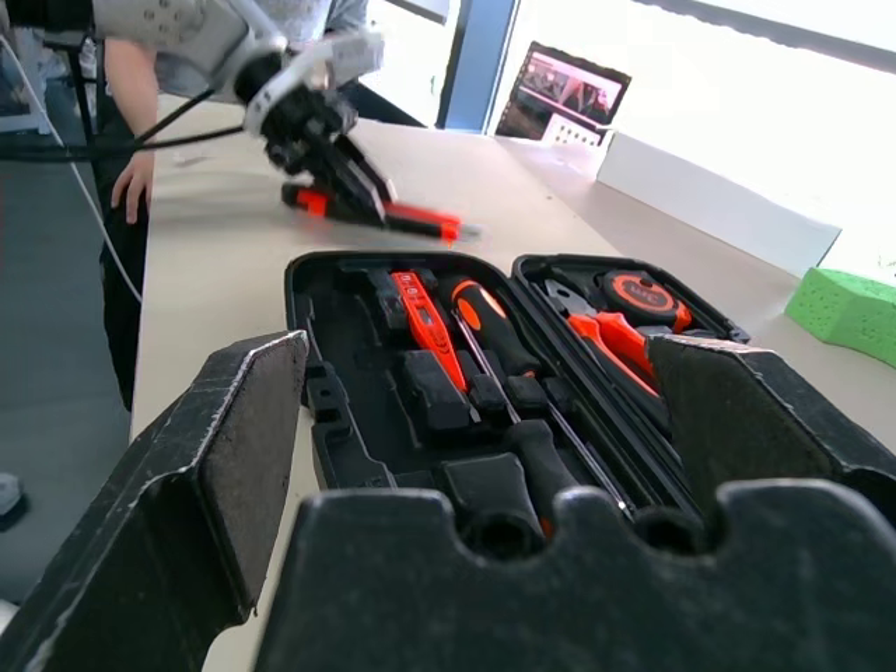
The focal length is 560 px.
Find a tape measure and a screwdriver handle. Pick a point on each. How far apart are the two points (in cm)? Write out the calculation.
Tape measure: pixel (633, 293), depth ~ 37.2 cm
Screwdriver handle: pixel (478, 307), depth ~ 31.5 cm
Gap across the image ~ 10.9 cm
Depth gap = 37.2 - 31.5 = 5.7 cm
Distance = sqrt(gap across the image**2 + depth gap**2) = sqrt(10.9**2 + 5.7**2) = 12.3 cm
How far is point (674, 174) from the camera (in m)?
0.588
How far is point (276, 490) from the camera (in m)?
0.079
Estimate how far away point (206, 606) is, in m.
0.062
